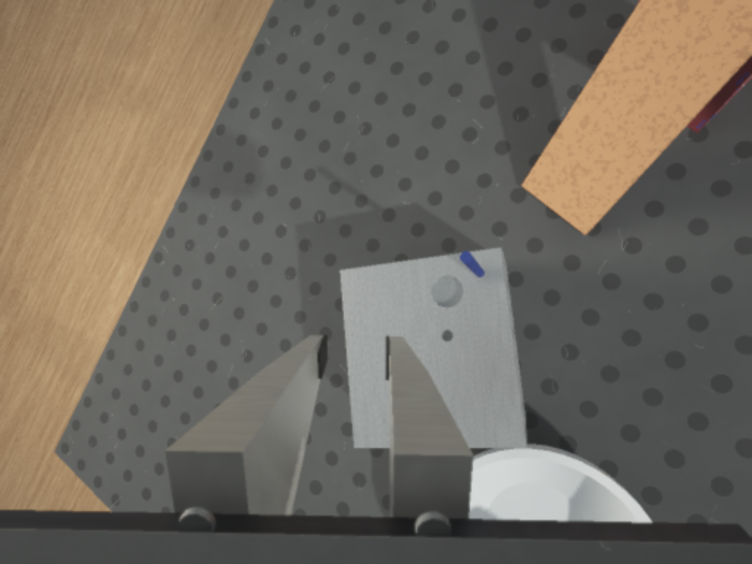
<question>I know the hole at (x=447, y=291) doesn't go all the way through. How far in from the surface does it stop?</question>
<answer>0.5 centimeters</answer>
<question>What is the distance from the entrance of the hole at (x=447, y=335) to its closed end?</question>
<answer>0.7 centimeters</answer>
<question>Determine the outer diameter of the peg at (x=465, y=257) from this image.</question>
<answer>0.5 centimeters</answer>
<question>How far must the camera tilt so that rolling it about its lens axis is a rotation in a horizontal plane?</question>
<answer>20 deg</answer>
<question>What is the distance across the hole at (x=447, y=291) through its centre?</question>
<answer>1.8 centimeters</answer>
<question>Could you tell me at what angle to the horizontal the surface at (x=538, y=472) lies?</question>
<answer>35 deg</answer>
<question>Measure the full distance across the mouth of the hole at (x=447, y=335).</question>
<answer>0.6 centimeters</answer>
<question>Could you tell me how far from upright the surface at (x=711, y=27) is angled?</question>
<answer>42 deg</answer>
